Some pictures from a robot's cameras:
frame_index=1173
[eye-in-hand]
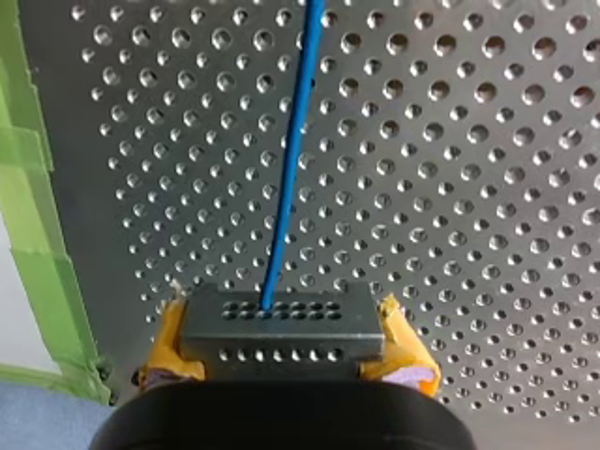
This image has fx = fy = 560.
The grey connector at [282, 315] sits 11.9 centimetres from the camera.
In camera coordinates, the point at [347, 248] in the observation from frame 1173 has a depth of 32.0 centimetres.
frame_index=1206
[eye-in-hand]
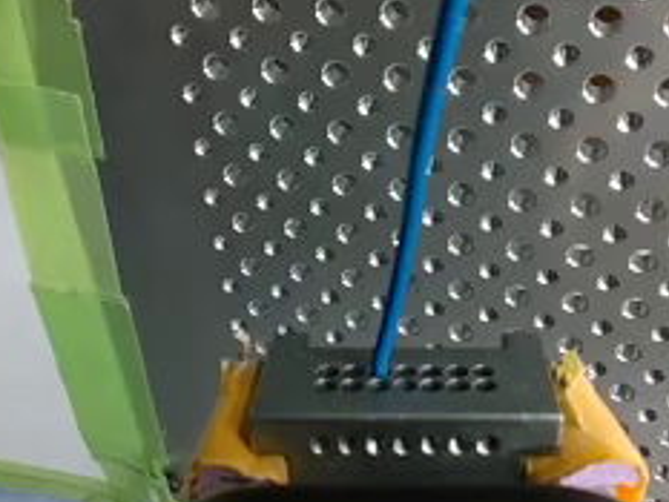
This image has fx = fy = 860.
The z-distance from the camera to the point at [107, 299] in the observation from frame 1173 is 37.9 centimetres.
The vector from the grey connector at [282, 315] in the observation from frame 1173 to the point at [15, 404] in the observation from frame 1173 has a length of 47.5 centimetres.
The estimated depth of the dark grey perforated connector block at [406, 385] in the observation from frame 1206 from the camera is 11.9 centimetres.
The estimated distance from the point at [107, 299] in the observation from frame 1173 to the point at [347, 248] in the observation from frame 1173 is 17.3 centimetres.
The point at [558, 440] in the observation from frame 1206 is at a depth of 11.1 centimetres.
